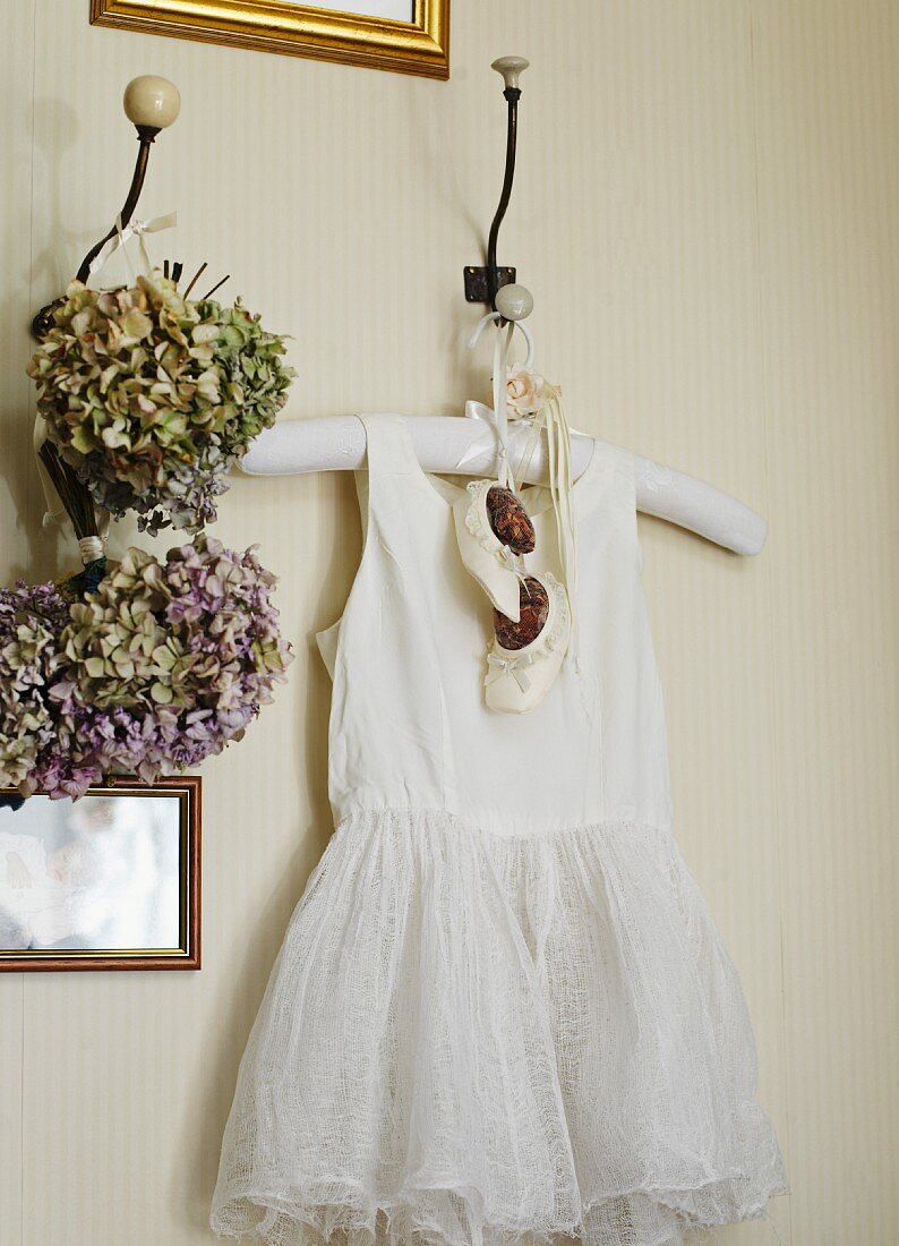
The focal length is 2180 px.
Give me the longest visible dimension of the wall hook at column 148, row 124. In m, please.
0.18 m
Can I get the width of the dried hydrangea bouquet at column 156, row 395 in m?
0.14 m
I'm wondering whether the baby ballet shoe at column 529, row 657 is less wide than 0.11 m. Yes or no?
yes
Work out how far the white satin bow at column 126, row 236 is from the camera's viewpoint. In m, please.
1.40 m
